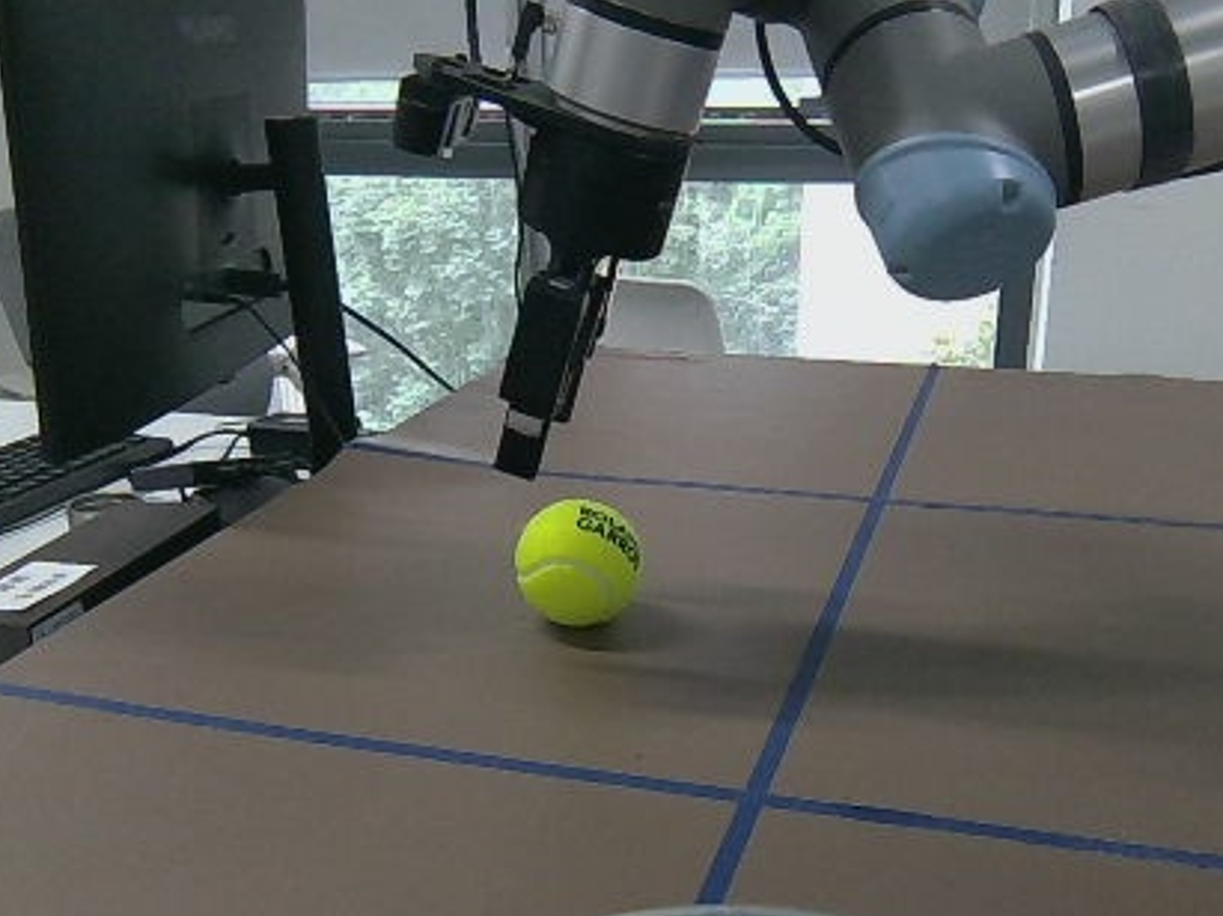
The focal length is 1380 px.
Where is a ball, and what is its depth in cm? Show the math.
Pixel: (581, 554)
Edges: (577, 501), (577, 626)
Apparent size = 626 - 501 = 125 px
True size ~ 6.6 cm
Depth = focal length * true size / apparent size = 1380 * 6.6 / 125 = 72.9 cm
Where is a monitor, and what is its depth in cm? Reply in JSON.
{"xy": [177, 233], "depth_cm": 101.8}
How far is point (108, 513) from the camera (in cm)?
103.0
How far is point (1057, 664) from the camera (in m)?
0.70
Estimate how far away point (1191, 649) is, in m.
0.72
